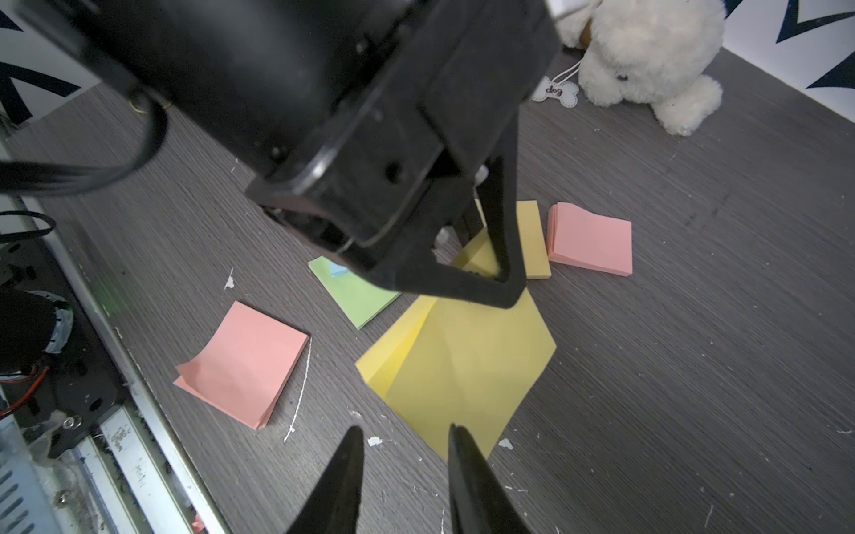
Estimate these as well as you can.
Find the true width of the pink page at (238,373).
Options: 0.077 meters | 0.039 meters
0.077 meters
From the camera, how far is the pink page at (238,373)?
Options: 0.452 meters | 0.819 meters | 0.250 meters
0.250 meters
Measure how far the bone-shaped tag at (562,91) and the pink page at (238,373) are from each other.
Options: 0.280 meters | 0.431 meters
0.431 meters
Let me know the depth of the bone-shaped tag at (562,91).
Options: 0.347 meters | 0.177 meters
0.347 meters
